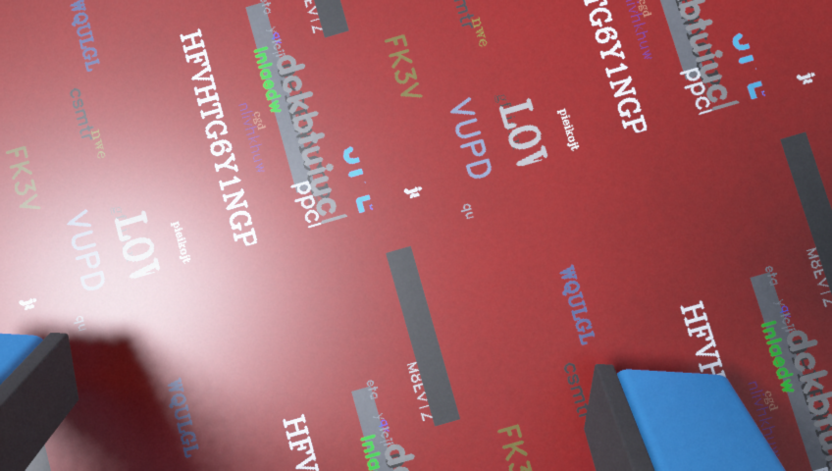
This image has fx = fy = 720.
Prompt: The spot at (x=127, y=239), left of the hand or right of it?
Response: Left!

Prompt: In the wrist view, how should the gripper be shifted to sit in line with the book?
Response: Approximately 1.0 cm right and 1.5 cm up.

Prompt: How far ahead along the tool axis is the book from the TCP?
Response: The book: 1.4 cm.

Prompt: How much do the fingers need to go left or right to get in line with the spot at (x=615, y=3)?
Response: 3.6 cm right, roughly.

